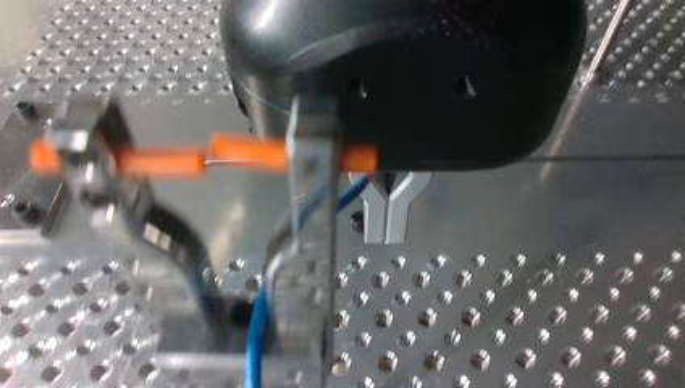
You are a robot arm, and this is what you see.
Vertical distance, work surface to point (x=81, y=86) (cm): 0.0
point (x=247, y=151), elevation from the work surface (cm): 16.4
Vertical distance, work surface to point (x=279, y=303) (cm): 13.3
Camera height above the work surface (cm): 20.6
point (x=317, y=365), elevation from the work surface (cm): 12.0
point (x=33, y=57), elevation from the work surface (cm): 0.0
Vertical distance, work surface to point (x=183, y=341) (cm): 12.4
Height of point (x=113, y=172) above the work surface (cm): 16.3
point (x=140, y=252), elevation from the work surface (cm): 14.8
